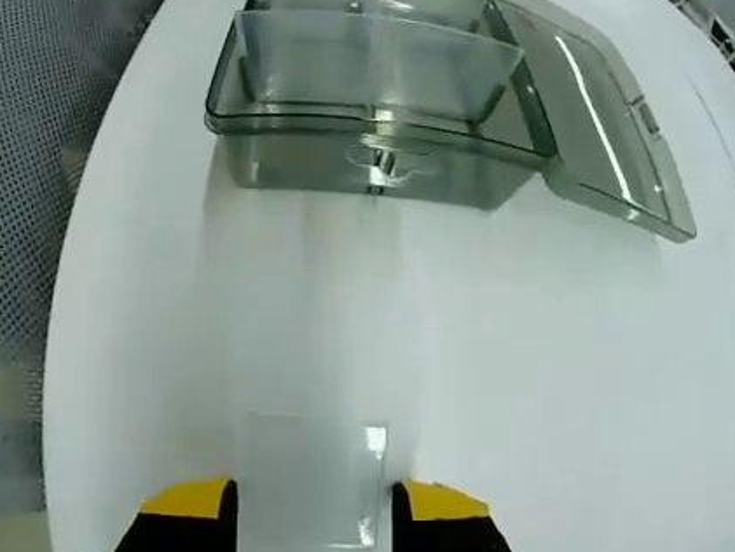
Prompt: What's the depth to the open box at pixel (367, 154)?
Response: About 116mm

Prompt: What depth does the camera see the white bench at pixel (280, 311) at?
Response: About 129mm

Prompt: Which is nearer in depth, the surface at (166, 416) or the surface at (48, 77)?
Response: The surface at (166, 416)

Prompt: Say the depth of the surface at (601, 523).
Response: About 121mm

